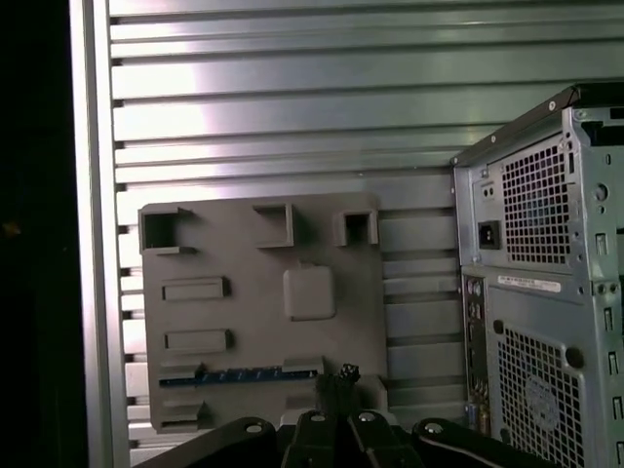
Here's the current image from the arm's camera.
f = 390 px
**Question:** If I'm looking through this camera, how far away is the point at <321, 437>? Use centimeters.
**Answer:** 10.1 centimeters.

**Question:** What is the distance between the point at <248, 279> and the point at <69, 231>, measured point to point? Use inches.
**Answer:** 39.6 inches.

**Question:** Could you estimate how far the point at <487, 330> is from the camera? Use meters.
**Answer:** 0.304 meters.

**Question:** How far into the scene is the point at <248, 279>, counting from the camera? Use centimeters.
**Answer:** 35.0 centimeters.

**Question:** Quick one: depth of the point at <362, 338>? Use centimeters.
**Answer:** 35.3 centimeters.

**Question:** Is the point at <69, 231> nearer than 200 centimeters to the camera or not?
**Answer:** Yes.

